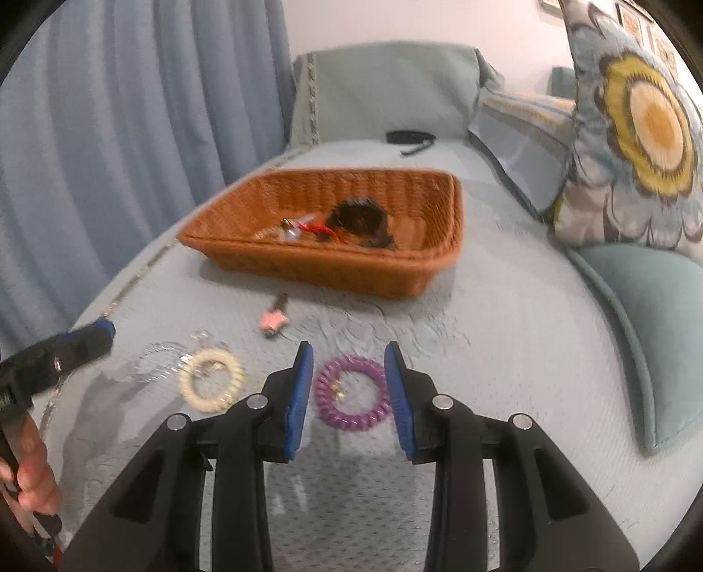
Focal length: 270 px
Input: What's the range from the camera to the point at pixel (410, 138) (cm)? Tell me briefly.
Output: 85.0 centimeters.
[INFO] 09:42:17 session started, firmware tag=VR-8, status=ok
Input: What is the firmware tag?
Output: VR-8
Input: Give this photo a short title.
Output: Basket and Small Accessories
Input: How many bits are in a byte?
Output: Eight bits
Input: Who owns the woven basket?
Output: Can't tell from the photo.
Input: How far into the scene is the pink charm at pixel (273, 322), counting from the camera (cm)? Tell me briefly.
Output: I'd estimate 21.3 centimeters.
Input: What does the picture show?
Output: A gripper is held over a pale fabric surface with a woven basket, coiled rings and other small items, with cushions and a curtain around it.
